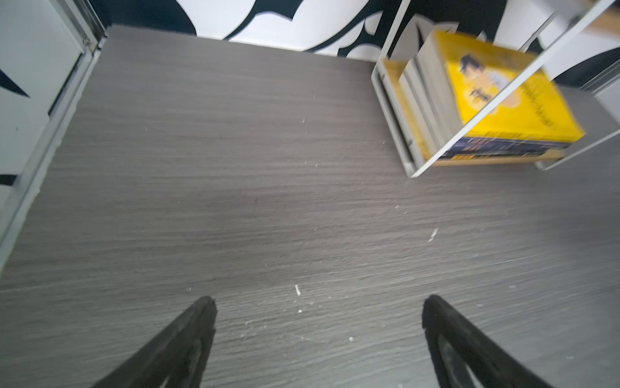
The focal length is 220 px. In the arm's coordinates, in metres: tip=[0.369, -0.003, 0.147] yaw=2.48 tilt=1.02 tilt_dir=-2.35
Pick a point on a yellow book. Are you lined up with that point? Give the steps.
Yellow book: at (532, 115)
Going straight down, the gripper lands at: (289, 319)
Error right in the image: about 0.315 m
Error up in the image: about 0.222 m
Image right, in the arm's axes = (cos(yaw), sin(yaw)) = (cos(2.48), sin(2.48)) = (-0.789, 0.614)
Image up, in the arm's axes = (-sin(yaw), cos(yaw)) = (-0.614, -0.789)
Move = error right * image right + error up * image up = 0.315 * (-0.789, 0.614) + 0.222 * (-0.614, -0.789) = (-0.385, 0.018) m
Target = tip + move = (0.369, -0.003) + (-0.385, 0.018) = (-0.016, 0.015) m
Distance to move = sqrt((-0.385)^2 + 0.018^2) = 0.385 m
Lined up (within 0.02 m)? 0.385 >= 0.02, so no
